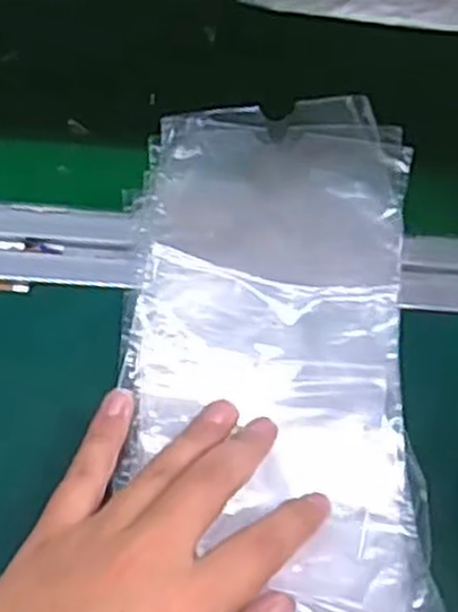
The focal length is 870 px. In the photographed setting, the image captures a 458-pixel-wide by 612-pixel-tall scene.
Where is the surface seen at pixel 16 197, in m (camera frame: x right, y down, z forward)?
(-0.102, -0.052, 0.412)

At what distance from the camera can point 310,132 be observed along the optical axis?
36.1 centimetres

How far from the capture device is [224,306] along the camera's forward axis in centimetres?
37.0

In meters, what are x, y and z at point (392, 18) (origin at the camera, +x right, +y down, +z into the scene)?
(0.061, -0.109, 0.345)

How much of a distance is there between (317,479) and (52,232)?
16.7 cm

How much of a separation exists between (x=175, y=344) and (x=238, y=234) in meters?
0.056

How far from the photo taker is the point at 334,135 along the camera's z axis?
0.361 m

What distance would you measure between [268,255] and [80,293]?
0.275 feet

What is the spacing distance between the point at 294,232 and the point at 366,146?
4.5 cm

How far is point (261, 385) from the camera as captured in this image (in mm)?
359

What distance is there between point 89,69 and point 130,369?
0.190 meters

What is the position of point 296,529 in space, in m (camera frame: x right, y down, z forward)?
(0.023, 0.078, 0.305)

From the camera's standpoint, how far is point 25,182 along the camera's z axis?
416mm

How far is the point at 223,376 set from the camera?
0.358 meters

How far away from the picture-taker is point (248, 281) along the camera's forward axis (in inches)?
14.97

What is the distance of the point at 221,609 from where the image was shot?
270 millimetres

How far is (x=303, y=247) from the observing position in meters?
0.376

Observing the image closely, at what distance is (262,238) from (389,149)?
6.1 cm
